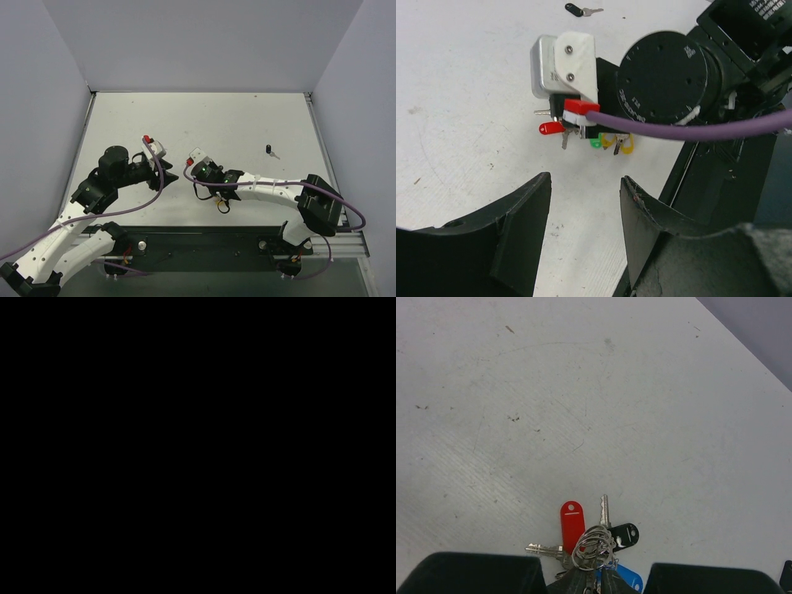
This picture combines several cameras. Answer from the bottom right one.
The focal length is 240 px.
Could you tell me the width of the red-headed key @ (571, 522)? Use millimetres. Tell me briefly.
About 21 millimeters, judging by the image.
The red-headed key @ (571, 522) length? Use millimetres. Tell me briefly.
Maybe 40 millimeters.
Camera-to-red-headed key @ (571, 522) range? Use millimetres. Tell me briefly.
About 216 millimeters.
